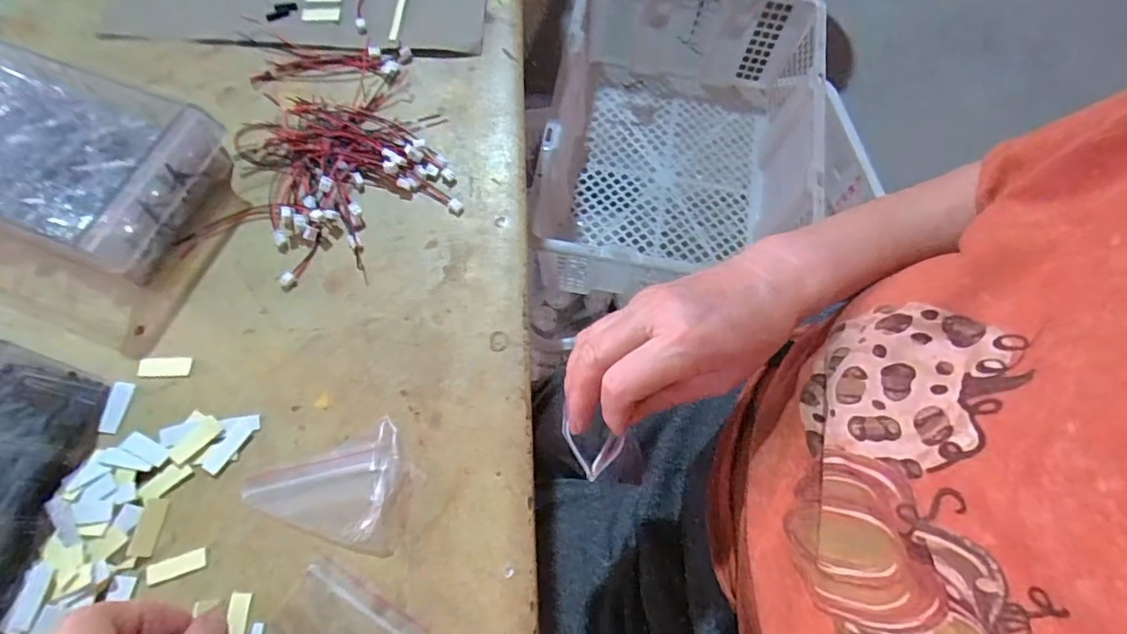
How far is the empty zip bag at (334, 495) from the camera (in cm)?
29.7
